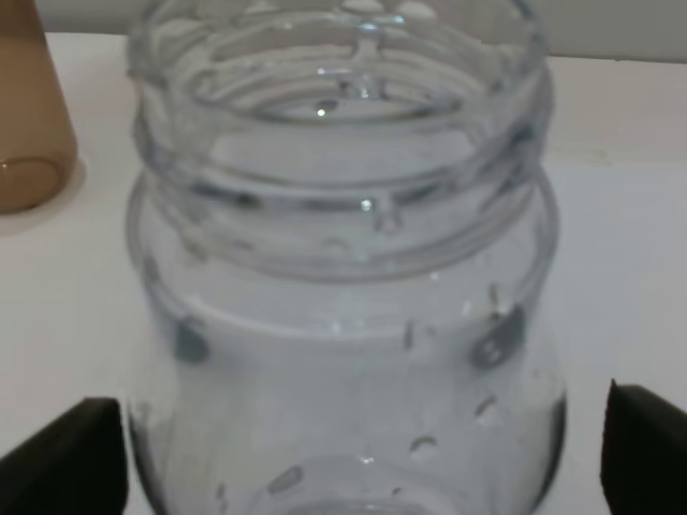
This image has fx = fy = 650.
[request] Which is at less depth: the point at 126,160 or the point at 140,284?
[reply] the point at 140,284
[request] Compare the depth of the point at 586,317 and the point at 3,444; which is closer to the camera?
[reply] the point at 3,444
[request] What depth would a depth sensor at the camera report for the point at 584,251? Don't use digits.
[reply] twenty-seven centimetres
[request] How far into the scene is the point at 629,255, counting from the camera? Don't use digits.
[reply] twenty-seven centimetres
